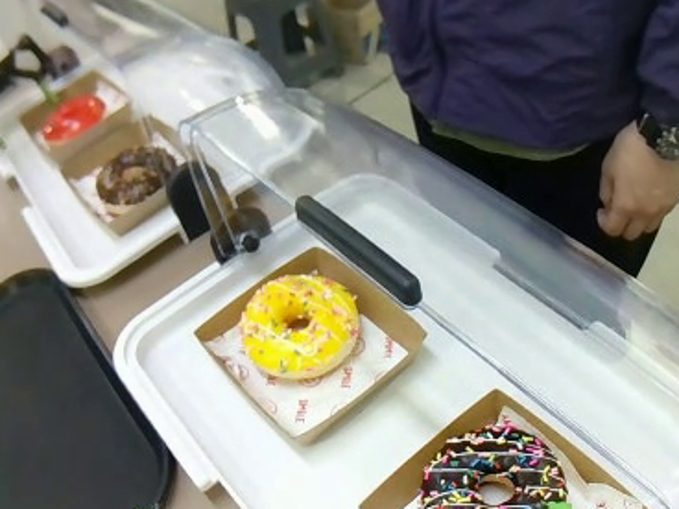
The depth gap between the point at (165, 331) and the farther point at (336, 120) is ninety-five millimetres.
As far as I can tell, the black tray at (8, 445) is five hundred thirty-one millimetres from the camera.
The estimated depth of the point at (166, 137) from the camera is seven hundred sixty-nine millimetres.
From the viewpoint, the point at (198, 67) is farther than the point at (262, 469) by approximately one hundred twenty-one millimetres.
The distance from the camera to the point at (272, 244) is six hundred seven millimetres.
The camera sees the point at (71, 417) at a depth of five hundred thirty-nine millimetres.
